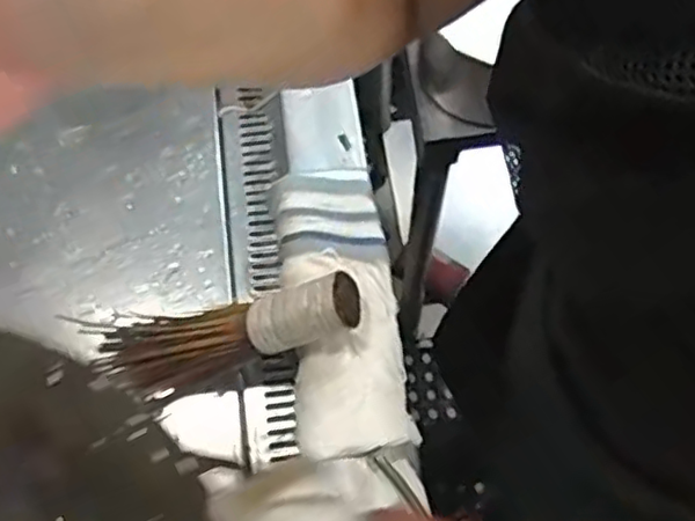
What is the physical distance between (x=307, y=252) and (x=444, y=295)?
641mm

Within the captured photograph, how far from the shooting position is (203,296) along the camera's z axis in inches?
29.14

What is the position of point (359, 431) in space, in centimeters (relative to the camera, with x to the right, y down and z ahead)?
(1.0, 14.2, 60.7)

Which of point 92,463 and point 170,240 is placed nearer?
point 92,463

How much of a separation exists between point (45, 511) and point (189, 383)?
0.546ft

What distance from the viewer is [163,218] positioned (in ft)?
2.517

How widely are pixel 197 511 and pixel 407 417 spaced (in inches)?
7.29

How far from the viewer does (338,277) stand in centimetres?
60.6

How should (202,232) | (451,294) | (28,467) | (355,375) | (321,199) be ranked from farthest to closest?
(451,294) → (202,232) → (321,199) → (355,375) → (28,467)

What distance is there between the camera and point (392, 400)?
62.0cm

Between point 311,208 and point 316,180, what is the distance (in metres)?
0.031

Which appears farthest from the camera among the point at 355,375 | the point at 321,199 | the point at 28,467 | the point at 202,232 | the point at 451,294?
the point at 451,294

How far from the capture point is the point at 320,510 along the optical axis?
14.19 inches

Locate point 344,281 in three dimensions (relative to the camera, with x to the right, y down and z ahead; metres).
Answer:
(-0.002, 0.018, 0.607)

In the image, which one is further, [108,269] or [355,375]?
[108,269]

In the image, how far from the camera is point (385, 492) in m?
0.576

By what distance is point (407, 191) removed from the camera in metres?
1.259

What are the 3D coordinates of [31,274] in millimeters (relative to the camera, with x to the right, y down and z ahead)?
(-310, 14, 718)

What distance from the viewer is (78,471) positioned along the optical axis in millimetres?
568

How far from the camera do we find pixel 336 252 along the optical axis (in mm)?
666

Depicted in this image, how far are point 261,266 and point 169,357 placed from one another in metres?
0.136

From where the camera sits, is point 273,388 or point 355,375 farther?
point 273,388

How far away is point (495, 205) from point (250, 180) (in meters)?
0.510
